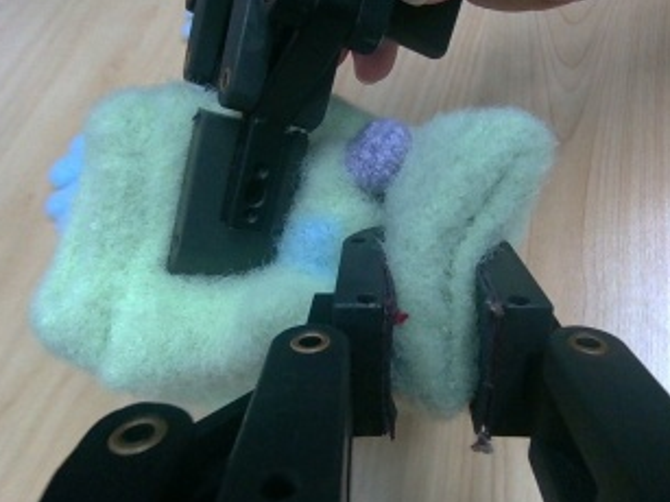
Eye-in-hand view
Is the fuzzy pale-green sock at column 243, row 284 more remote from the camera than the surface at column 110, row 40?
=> No
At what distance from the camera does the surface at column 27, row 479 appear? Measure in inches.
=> 7.9 inches
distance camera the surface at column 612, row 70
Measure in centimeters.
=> 20.1 centimeters
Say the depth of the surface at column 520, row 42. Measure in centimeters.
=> 22.5 centimeters
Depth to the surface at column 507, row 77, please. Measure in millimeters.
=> 218 millimeters
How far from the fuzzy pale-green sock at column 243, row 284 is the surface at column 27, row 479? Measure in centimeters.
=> 17.0 centimeters
